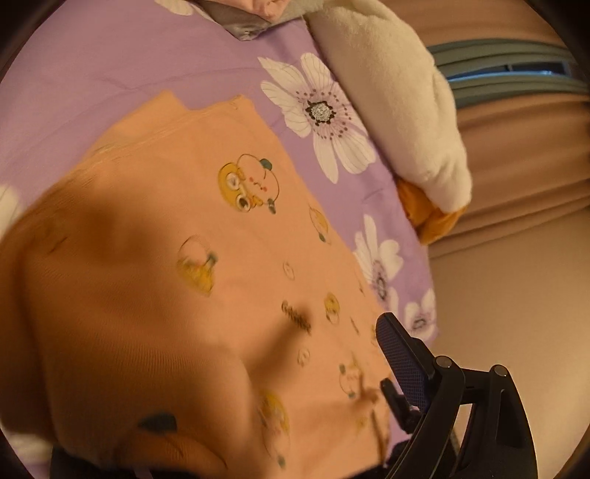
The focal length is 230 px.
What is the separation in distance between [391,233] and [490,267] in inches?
48.74

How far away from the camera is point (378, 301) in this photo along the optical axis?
325mm

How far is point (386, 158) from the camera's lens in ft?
1.265

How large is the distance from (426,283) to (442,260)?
1087 millimetres

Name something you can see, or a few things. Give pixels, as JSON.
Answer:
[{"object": "purple flowered bedsheet", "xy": [121, 66]}, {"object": "small peach garment", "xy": [206, 258]}]

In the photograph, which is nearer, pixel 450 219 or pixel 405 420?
pixel 405 420

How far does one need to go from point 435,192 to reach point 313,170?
290 mm

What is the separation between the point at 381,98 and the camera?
29.2 centimetres

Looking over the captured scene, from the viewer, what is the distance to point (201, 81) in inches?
5.02

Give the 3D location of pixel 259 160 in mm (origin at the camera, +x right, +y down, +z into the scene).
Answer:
(-26, -67, 154)

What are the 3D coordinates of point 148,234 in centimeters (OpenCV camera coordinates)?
(-6.0, -0.8, 7.8)

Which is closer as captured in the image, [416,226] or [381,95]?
[381,95]

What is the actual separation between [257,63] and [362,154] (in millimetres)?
224

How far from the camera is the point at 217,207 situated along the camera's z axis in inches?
4.47

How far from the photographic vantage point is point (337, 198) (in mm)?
287

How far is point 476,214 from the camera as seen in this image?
1082 millimetres

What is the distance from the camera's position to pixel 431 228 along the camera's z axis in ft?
1.543

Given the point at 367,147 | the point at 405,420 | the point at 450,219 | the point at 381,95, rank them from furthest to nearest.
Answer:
the point at 450,219 > the point at 367,147 > the point at 381,95 > the point at 405,420
